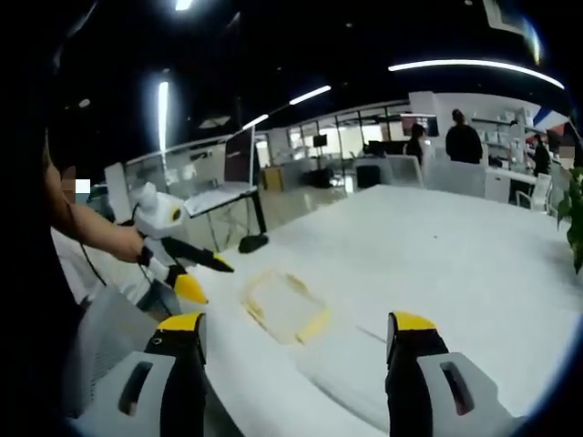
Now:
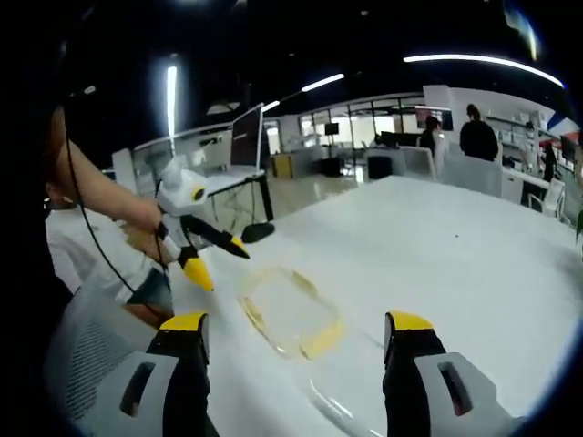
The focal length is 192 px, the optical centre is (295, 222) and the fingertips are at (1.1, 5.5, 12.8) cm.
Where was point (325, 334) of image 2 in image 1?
[317, 324]
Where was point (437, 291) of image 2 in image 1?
[421, 287]
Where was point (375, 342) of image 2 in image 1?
[365, 331]
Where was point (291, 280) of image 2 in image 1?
[285, 282]
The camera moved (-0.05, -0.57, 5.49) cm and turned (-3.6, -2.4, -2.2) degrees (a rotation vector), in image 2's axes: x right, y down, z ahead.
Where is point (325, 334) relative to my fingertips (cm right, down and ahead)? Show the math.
In image 1: (317, 324)
Lens distortion: too large to triangulate
Estimated depth: about 22.2 cm
Right of the camera: about 4.0 cm
Down from the camera: about 15.0 cm
Offset = (right, down, depth) - fingertips = (4.0, 15.0, 22.2) - (1.1, 5.5, 12.8) = (2.9, 9.5, 9.4) cm
Between the fingers? no
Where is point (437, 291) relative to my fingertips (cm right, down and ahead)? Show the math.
In image 1: (421, 287)
Lens distortion: too large to triangulate
Estimated depth: about 23.9 cm
Right of the camera: about 23.6 cm
Down from the camera: about 11.6 cm
Offset = (right, down, depth) - fingertips = (23.6, 11.6, 23.9) - (1.1, 5.5, 12.8) = (22.5, 6.1, 11.1) cm
Between the fingers? no
